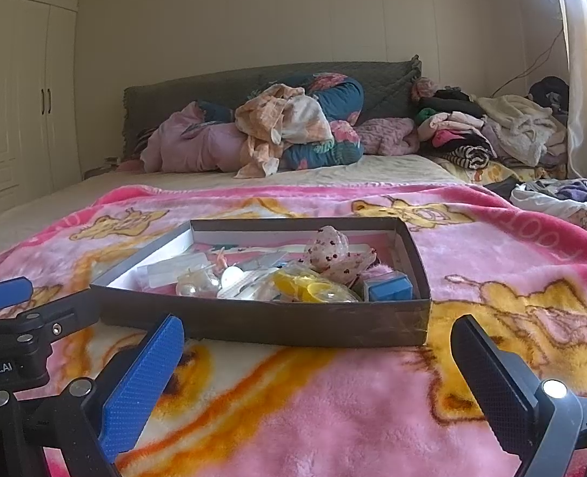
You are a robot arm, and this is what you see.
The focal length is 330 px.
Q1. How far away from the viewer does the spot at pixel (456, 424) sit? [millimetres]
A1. 154 millimetres or so.

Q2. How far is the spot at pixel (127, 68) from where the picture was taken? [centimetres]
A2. Maybe 226.7 centimetres.

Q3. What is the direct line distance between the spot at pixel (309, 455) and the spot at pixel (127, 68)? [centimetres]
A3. approx 296.6 centimetres

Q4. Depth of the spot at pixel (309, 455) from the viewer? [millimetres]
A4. 155 millimetres, roughly.

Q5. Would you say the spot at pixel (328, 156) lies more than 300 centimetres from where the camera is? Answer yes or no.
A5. No

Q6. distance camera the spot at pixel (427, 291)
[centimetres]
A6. The camera is 23.3 centimetres from the spot at pixel (427, 291).

